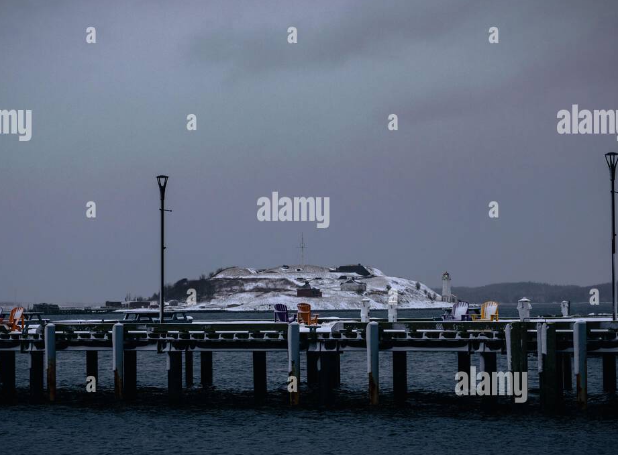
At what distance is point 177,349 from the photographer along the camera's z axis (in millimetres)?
38948

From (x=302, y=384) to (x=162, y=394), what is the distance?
10270mm

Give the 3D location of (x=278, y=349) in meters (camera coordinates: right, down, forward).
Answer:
(-1.38, 5.56, 37.45)

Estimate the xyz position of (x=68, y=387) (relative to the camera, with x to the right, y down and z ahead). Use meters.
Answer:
(-15.17, 10.08, 51.39)

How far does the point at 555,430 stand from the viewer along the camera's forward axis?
31.6m

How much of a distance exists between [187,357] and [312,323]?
29.3 feet

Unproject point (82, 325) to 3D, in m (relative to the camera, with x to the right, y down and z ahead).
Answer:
(-11.68, 5.04, 42.20)

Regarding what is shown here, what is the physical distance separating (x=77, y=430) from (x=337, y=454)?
11.7 metres

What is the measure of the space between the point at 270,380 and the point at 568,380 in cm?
2090

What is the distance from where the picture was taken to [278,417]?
3609cm

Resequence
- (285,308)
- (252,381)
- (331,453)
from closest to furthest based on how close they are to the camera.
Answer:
(331,453), (285,308), (252,381)

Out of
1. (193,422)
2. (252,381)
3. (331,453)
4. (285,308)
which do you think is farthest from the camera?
(252,381)

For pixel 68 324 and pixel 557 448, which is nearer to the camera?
pixel 557 448

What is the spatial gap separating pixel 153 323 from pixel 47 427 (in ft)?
24.8

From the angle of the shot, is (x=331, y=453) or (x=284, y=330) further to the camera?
(x=284, y=330)

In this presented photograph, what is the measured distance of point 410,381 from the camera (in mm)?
57938

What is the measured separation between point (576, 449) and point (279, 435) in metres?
10.9

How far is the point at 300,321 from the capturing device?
4199cm

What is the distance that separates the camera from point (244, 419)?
3600cm

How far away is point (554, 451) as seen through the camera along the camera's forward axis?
28.2 metres

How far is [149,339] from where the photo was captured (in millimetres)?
38683

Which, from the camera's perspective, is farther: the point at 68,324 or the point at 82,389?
the point at 82,389

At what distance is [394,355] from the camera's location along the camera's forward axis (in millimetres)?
37768
